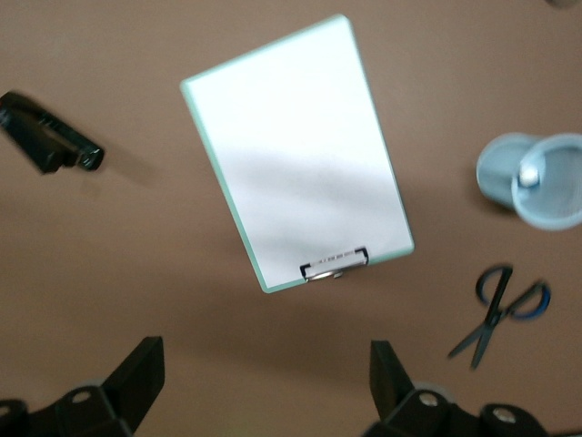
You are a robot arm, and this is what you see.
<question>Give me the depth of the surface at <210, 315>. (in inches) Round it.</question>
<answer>21in</answer>
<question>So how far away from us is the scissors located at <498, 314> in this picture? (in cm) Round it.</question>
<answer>49cm</answer>
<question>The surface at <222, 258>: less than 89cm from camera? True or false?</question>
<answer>true</answer>
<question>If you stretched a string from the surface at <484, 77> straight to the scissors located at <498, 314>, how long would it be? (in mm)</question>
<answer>315mm</answer>
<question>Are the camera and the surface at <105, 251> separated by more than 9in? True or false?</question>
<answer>true</answer>
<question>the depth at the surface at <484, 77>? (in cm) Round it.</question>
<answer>42cm</answer>
